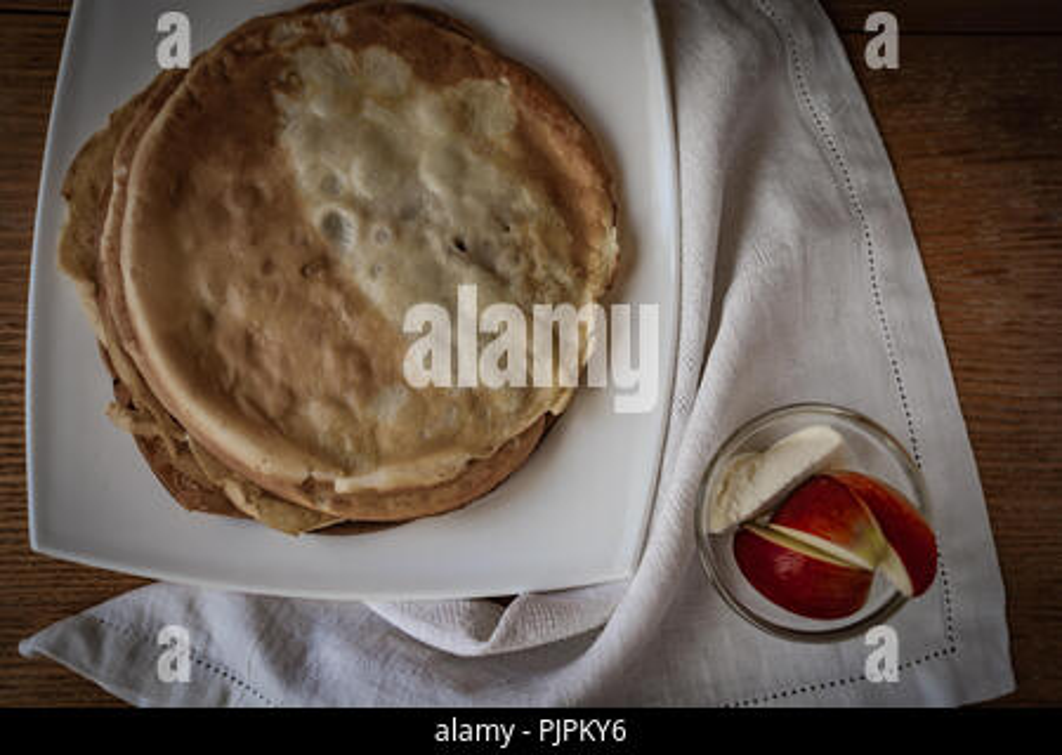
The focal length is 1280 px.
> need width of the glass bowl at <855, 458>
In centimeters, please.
9.4 cm.
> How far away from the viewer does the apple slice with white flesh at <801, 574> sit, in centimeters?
49.5 cm.
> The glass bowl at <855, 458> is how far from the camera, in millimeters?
529 mm.
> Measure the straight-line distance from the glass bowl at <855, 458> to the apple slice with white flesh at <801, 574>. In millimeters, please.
62 mm.
